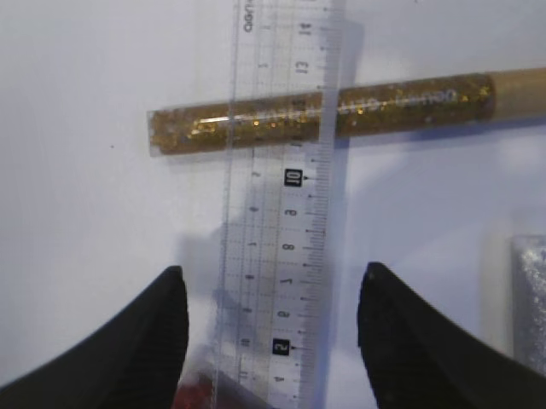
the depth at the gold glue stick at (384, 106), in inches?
4.6 in.
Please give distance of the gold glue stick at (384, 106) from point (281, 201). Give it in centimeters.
3.9 cm.
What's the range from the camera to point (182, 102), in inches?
5.3 in.
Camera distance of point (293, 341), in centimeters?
12.2 cm.
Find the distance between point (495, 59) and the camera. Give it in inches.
4.9 in.
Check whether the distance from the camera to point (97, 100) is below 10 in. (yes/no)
Yes.
